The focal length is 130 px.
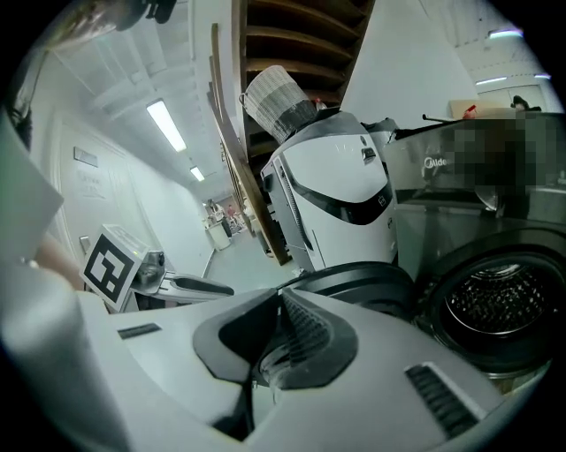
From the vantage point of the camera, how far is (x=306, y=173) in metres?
0.579

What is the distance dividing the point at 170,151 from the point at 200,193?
8.068 ft

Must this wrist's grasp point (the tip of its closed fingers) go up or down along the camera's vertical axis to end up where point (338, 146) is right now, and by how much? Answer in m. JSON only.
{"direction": "up", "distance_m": 0.364}

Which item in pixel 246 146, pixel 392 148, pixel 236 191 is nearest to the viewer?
pixel 392 148

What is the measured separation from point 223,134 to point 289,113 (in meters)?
1.019

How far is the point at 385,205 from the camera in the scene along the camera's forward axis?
578 mm

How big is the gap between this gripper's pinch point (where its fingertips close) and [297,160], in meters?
0.591

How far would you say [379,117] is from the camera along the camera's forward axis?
1015 millimetres

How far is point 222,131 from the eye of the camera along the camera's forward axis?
1.251 meters

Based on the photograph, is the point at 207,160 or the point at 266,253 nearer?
the point at 266,253

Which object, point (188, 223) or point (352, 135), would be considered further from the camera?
point (188, 223)

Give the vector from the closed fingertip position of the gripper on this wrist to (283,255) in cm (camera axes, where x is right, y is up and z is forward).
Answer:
(1.0, -34.9, 155.3)

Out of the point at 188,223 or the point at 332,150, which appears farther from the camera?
the point at 188,223

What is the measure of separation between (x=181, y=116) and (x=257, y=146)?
1557 millimetres

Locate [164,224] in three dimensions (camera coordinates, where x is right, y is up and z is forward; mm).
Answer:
(-1986, -14, 1796)

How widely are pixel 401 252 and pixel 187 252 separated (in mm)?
2890

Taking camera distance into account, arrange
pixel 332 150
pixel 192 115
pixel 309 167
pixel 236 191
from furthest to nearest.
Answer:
pixel 236 191 > pixel 192 115 > pixel 309 167 > pixel 332 150

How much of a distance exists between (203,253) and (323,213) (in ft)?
10.438

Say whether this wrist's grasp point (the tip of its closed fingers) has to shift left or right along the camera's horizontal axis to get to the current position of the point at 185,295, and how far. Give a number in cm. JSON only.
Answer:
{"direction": "left", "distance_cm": 10.5}

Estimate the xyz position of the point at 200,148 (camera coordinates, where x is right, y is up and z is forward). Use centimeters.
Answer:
(-197.8, 179.7, 264.7)

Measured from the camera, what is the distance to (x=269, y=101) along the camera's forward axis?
61.4cm

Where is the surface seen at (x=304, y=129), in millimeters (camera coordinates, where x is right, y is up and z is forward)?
(98, 434, 534)

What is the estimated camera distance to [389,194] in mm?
610

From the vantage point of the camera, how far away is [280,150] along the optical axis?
650 mm

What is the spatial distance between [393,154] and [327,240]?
0.490 meters

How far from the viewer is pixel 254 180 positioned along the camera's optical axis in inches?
56.70

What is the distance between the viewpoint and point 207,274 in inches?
97.29
